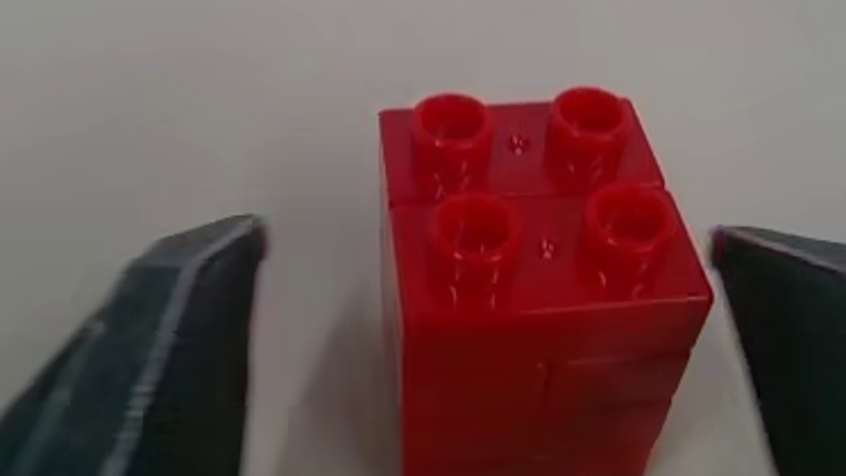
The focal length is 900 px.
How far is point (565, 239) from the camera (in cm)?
9.3
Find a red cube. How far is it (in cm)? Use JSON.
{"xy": [536, 286], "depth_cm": 8.8}
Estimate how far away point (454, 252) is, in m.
0.084
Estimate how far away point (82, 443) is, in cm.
6.0
